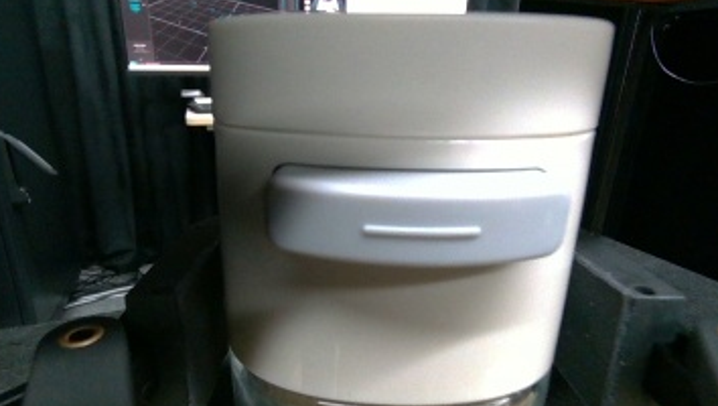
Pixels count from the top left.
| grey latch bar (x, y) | (416, 214) |
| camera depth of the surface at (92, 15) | 151.5 centimeters. |
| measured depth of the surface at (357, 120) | 5.4 centimeters. |
